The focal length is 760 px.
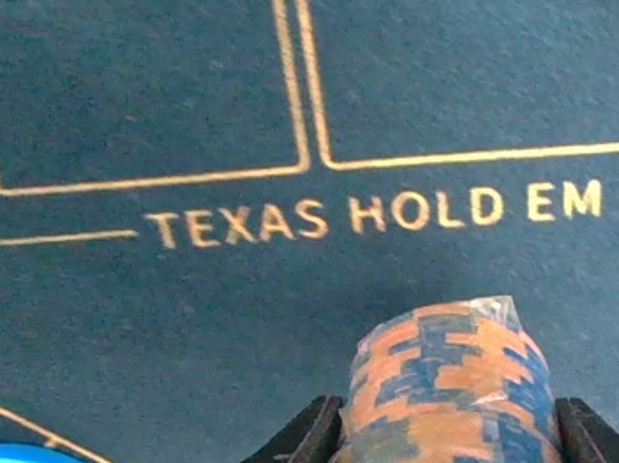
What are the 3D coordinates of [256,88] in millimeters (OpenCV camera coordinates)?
(-9, -26, 146)

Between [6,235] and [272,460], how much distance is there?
86mm

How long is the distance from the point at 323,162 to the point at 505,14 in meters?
0.04

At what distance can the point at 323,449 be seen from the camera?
112mm

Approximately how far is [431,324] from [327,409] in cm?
2.4

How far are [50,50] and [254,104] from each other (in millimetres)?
36

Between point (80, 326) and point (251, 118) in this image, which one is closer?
point (251, 118)

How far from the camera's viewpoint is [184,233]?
0.16 metres

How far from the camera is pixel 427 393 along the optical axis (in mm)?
115

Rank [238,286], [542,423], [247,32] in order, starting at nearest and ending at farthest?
1. [542,423]
2. [247,32]
3. [238,286]

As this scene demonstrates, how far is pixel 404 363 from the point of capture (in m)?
0.13

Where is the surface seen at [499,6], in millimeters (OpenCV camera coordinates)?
(34, -40, 133)

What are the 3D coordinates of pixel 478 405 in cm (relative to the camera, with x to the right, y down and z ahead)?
(2.5, 2.6, 11.1)

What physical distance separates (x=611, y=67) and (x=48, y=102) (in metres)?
0.10

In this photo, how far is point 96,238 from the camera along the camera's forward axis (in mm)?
163

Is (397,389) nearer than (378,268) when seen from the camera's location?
Yes

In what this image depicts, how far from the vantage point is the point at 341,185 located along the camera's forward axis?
0.15m

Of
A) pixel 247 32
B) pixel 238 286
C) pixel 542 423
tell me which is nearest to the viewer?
pixel 542 423

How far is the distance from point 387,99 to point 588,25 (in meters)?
0.04

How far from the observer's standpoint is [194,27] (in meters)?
0.14

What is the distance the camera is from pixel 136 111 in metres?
0.15

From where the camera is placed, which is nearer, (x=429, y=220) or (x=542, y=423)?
(x=542, y=423)

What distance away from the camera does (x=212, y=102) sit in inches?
5.81
